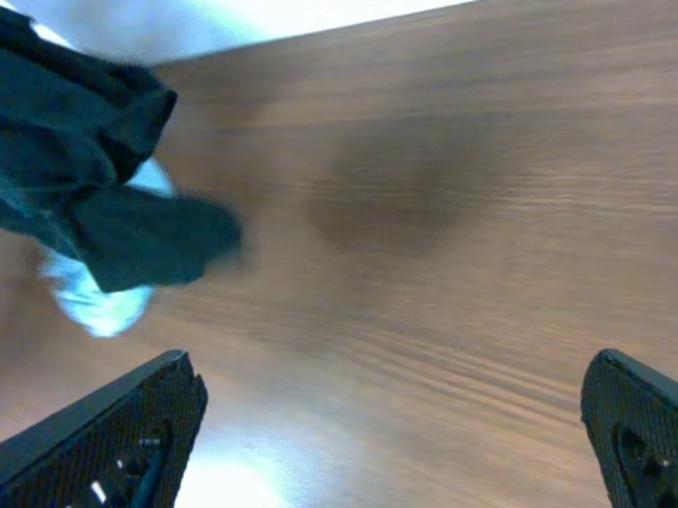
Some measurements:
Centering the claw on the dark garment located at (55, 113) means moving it 20.5 centimetres to the left and 3.4 centimetres up.
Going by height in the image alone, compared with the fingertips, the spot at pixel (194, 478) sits lower.
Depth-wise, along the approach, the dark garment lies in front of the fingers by 21.0 centimetres.
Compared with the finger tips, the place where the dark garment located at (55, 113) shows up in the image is higher.
